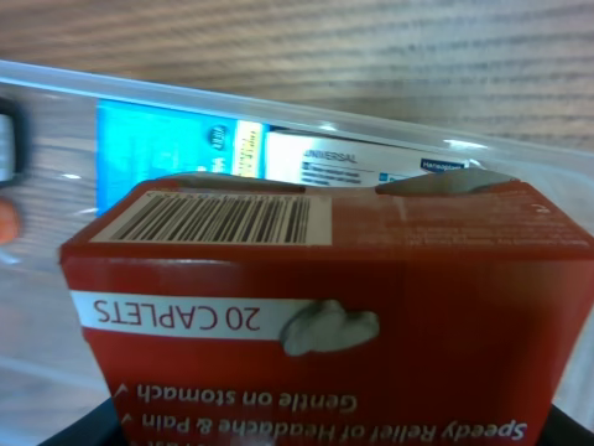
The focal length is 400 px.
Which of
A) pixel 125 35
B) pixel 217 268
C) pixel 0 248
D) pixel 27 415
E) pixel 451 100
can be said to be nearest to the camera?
pixel 217 268

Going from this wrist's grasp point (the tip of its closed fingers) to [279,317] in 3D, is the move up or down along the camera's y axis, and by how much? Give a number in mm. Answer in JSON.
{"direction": "up", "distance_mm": 22}

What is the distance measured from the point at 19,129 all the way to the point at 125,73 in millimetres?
73

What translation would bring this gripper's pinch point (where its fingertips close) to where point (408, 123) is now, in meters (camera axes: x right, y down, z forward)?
(0.047, -0.082, 0.093)

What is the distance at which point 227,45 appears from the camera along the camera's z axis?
200mm

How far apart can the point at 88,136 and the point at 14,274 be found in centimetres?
10.8

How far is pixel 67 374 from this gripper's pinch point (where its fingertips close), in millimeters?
249

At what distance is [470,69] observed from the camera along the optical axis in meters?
0.177

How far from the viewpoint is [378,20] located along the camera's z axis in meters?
0.181

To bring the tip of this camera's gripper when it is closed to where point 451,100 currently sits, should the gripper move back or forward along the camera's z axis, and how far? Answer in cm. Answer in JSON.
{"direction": "forward", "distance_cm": 8.7}

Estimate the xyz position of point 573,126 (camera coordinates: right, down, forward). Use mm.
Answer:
(125, -43, 172)

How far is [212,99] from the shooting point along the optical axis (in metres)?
0.206

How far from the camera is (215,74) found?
20.4 cm

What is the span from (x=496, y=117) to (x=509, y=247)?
154mm

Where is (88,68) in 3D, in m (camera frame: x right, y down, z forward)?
(-0.110, -0.082, 0.219)

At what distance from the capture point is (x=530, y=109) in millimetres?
174

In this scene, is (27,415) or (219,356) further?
(27,415)

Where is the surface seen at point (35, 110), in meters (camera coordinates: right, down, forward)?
(-0.145, -0.062, 0.232)

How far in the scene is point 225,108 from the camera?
205mm

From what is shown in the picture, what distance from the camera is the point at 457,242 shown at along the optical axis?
5.1 centimetres

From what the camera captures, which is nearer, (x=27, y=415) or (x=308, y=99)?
(x=308, y=99)

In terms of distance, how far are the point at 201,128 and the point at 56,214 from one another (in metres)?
0.127

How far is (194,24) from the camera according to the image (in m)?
0.201

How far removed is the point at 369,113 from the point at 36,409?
298 mm

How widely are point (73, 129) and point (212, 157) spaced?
0.102 meters

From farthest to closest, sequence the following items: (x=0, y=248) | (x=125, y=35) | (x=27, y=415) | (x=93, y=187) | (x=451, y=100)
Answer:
(x=27, y=415) → (x=0, y=248) → (x=93, y=187) → (x=125, y=35) → (x=451, y=100)

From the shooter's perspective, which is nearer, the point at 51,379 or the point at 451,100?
the point at 451,100
